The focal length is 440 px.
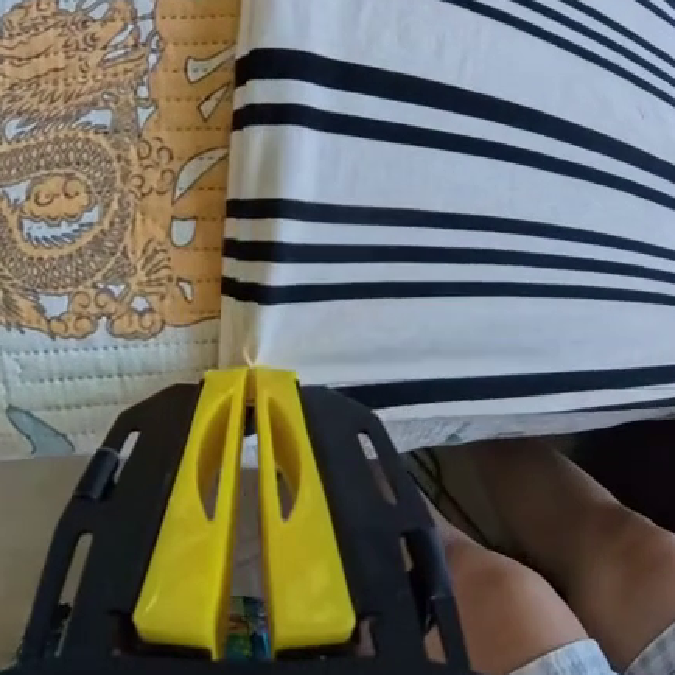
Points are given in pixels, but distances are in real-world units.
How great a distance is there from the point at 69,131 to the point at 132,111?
0.030 meters

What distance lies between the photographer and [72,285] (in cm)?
16.5

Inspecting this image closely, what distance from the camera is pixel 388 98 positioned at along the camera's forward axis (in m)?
0.180

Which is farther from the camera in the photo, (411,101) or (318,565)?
(411,101)

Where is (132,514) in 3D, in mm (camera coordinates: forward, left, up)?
(71, 37, -33)

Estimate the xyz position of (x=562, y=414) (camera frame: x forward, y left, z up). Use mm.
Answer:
(284, -157, -50)

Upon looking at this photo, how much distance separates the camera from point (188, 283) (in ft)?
0.605

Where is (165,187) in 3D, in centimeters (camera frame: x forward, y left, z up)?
(17.4, 7.2, 6.6)

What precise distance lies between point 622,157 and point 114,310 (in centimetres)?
30.3

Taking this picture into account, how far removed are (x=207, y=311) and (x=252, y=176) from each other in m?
0.063

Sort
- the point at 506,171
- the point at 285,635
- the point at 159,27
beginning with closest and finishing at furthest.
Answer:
the point at 285,635 → the point at 159,27 → the point at 506,171

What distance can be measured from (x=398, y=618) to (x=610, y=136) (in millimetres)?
284

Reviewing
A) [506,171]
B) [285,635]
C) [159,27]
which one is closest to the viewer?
[285,635]

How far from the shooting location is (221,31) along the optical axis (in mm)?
164

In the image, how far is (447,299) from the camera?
0.734 feet

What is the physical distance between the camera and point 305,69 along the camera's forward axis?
0.530 ft

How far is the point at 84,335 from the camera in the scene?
0.171 metres

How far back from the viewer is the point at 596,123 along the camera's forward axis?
0.222 meters

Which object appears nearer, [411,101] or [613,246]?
[411,101]

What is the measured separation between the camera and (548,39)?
19.8cm

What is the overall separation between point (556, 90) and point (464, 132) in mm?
71

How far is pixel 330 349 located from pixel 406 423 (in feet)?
0.221

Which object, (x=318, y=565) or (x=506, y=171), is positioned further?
(x=506, y=171)
